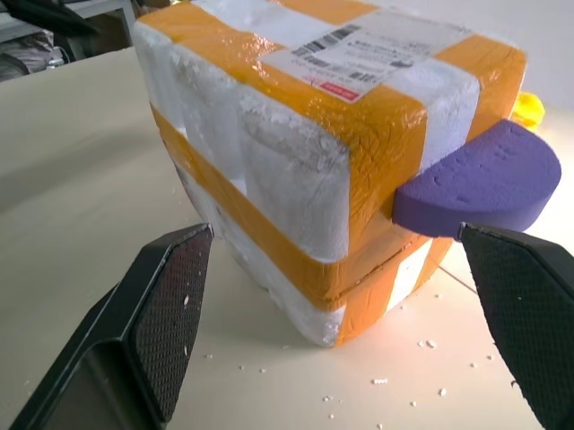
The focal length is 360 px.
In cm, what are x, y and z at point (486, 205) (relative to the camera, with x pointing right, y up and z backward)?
(8.1, 0.3, -13.9)

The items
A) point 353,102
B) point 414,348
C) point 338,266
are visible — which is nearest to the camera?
point 353,102

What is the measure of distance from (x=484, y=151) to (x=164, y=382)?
160mm

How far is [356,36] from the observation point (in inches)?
6.90

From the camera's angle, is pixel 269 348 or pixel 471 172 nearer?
pixel 471 172

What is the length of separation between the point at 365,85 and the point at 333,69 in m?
0.02

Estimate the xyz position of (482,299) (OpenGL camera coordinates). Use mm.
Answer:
(52, -23, -92)

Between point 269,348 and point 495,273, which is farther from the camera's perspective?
point 269,348

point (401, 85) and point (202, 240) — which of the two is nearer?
point (202, 240)

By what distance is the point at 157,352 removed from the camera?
65 mm

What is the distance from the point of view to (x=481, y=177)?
0.492 feet

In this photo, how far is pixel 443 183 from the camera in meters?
0.15

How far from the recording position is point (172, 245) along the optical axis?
0.251 ft

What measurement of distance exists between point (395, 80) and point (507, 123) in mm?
74

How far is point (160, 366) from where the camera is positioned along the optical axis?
66 millimetres

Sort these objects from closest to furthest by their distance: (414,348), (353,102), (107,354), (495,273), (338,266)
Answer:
(107,354) < (495,273) < (353,102) < (338,266) < (414,348)

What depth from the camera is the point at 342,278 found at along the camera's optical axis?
0.18 metres

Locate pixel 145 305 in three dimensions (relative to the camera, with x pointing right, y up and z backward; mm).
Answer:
(-24, -16, -62)

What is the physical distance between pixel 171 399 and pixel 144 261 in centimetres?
2.8

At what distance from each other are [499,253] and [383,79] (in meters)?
0.09

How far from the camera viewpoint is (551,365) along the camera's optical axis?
6.5 centimetres

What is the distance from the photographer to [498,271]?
0.08m
